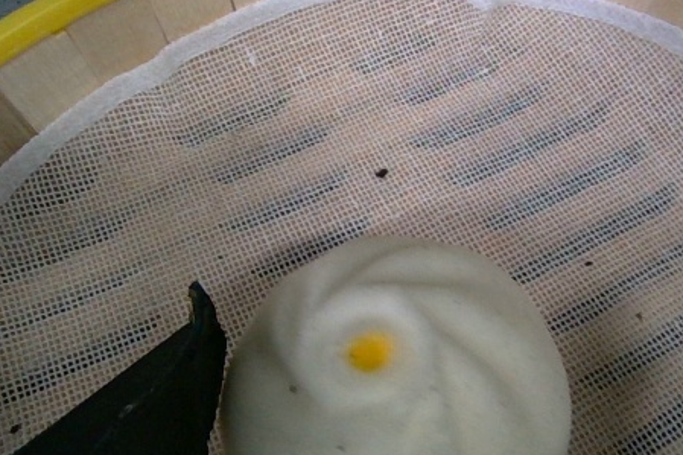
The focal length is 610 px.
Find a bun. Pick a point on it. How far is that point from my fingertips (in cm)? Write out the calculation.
Where the fingertips would meet: pixel (470, 334), depth: about 10.2 cm
Bun: pixel (396, 419), depth: about 8.3 cm
Ahead = object depth - fingertip depth = 8.3 - 10.2 = -1.9 cm
Right of the fingertips: about -1.2 cm
Down from the fingertips: about 0.8 cm
Total distance = sqrt(ahead^2 + right^2 + down^2) = sqrt((-1.9)^2 + (-1.2)^2 + 0.8^2) = 2.4 cm
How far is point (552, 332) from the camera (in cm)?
12.8
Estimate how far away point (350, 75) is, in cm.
15.3
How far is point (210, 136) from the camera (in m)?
0.143
